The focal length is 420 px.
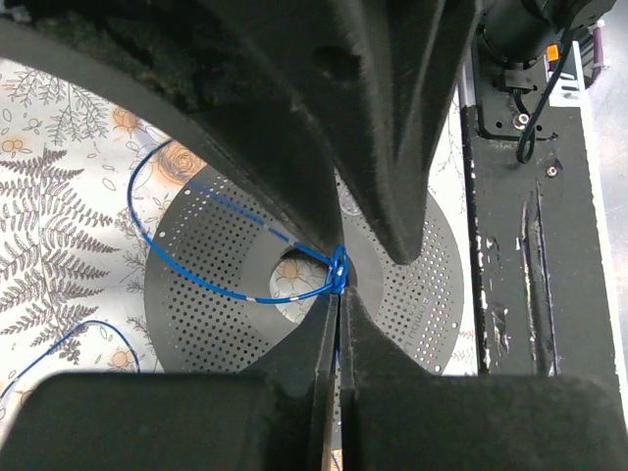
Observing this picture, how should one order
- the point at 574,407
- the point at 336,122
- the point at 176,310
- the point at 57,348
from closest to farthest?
1. the point at 574,407
2. the point at 336,122
3. the point at 176,310
4. the point at 57,348

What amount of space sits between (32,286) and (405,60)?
324mm

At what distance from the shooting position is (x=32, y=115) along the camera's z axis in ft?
1.10

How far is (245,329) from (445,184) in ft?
0.69

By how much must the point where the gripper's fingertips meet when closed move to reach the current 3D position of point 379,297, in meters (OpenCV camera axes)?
(0.032, 0.020, 0.119)

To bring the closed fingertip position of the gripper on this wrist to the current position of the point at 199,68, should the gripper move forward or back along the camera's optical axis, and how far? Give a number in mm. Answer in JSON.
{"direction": "back", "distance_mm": 70}

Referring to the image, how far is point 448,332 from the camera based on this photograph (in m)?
0.27

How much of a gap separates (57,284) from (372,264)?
0.22 m

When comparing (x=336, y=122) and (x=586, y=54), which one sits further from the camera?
(x=586, y=54)

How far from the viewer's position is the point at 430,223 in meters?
0.28

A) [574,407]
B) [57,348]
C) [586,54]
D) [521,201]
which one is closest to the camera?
[574,407]

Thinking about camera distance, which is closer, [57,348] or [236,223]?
[236,223]

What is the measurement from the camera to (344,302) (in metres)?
0.12

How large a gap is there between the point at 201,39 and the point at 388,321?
22.1 centimetres

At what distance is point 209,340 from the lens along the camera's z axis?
0.25 metres

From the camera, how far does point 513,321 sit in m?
0.34

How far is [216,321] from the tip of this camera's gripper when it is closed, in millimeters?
129

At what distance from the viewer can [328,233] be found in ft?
0.46

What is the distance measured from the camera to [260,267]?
26.3cm

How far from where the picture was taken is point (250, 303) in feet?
0.85

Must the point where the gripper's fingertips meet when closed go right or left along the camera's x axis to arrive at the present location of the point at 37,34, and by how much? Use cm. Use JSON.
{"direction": "left", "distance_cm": 5.6}

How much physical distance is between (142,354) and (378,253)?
0.18m

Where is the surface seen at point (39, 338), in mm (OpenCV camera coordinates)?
(-189, 71, 304)

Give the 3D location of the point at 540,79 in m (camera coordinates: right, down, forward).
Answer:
(0.212, -0.146, 0.379)

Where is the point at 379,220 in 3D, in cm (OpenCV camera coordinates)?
(1.7, -0.4, 10.8)

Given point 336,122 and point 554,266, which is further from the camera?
point 554,266
